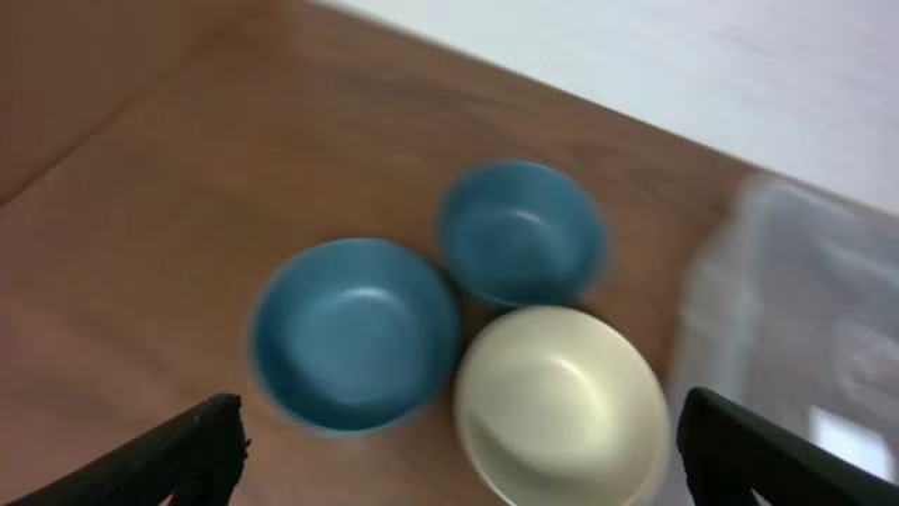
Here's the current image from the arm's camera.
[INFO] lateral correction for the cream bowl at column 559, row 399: right
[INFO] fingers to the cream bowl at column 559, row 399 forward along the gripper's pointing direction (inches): 9.9
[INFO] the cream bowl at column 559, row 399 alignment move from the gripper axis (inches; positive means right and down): 3.9, 9.3
